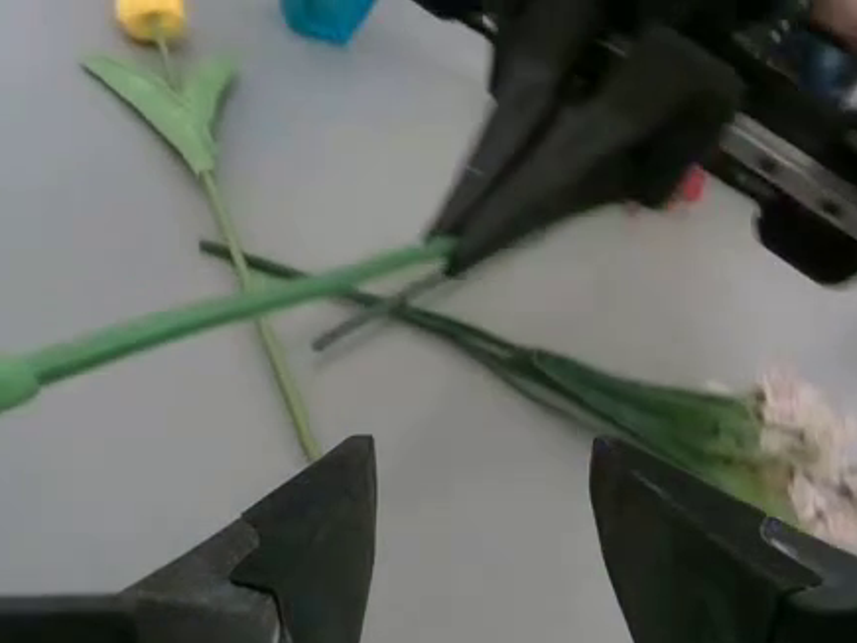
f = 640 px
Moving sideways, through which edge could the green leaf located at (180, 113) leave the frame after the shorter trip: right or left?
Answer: left
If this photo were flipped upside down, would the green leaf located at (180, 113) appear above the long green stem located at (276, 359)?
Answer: no
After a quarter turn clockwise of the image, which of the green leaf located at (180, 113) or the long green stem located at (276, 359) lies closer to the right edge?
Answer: the green leaf
